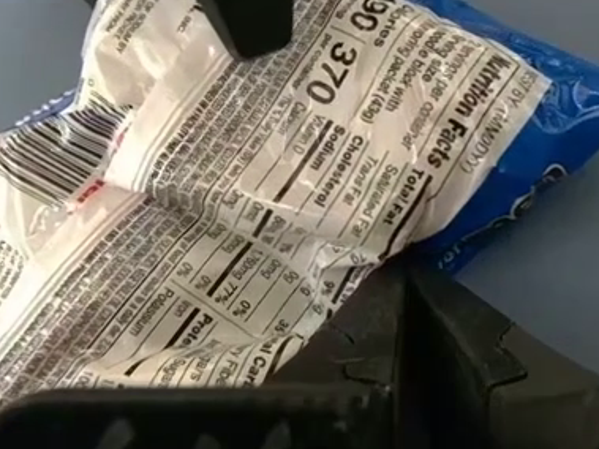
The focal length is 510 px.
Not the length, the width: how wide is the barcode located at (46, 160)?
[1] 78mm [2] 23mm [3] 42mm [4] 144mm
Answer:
2
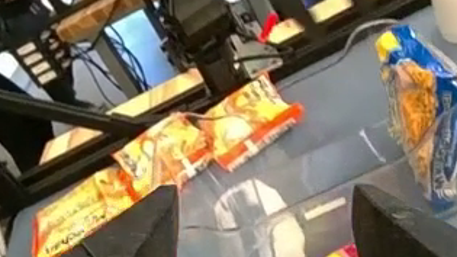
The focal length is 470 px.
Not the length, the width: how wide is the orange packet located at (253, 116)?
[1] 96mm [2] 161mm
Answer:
1
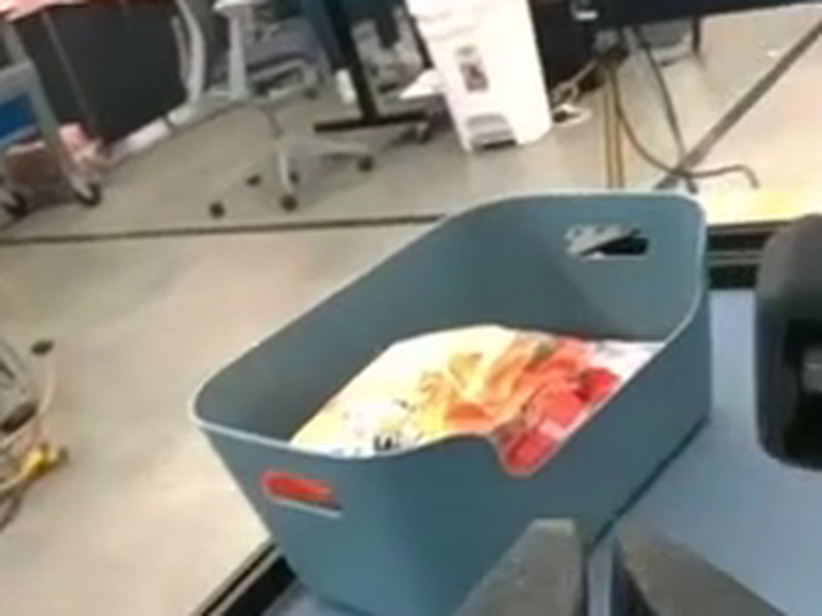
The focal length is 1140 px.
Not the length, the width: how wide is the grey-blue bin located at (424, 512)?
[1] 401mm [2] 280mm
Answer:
2
